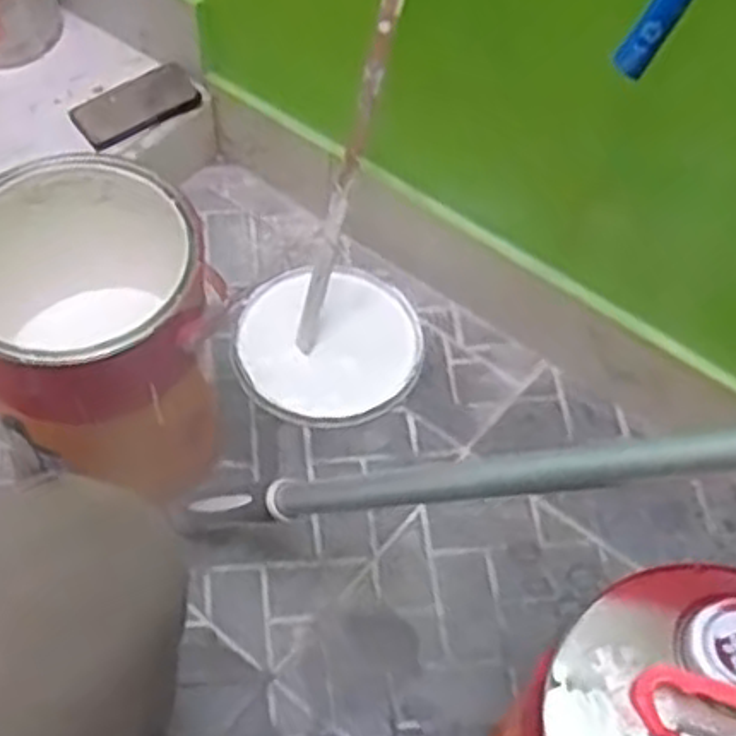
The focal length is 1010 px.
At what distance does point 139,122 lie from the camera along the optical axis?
90.6 cm

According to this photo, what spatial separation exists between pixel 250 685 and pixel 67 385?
26.9 centimetres

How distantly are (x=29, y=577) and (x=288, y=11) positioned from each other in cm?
95.6

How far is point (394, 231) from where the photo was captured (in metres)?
0.891

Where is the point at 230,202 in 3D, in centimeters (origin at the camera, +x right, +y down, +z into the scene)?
(-13.5, -16.1, 97.8)

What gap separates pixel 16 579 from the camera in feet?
1.254

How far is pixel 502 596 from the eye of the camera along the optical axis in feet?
2.537

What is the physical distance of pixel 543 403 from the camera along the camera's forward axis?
0.869 meters

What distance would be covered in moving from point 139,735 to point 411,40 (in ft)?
1.751

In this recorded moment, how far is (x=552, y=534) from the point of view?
32.13 inches

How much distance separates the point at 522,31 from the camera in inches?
29.11

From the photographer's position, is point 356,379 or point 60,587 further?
point 356,379

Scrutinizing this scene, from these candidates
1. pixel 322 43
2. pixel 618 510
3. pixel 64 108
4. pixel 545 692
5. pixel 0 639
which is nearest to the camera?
pixel 0 639

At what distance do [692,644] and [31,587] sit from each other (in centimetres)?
33.0

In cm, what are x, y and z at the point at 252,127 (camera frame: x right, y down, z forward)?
(-11.1, -22.9, 96.4)

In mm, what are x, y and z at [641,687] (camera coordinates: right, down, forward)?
(133, 158, 512)

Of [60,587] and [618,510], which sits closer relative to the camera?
[60,587]

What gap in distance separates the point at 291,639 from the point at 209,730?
0.301 ft

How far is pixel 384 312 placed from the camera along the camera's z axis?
0.910 metres

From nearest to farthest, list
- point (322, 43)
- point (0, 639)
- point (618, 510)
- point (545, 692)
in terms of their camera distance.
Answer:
point (0, 639) → point (545, 692) → point (618, 510) → point (322, 43)

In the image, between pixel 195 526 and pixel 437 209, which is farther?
pixel 437 209

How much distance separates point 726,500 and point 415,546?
10.02 inches

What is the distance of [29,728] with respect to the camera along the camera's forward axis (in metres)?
0.378
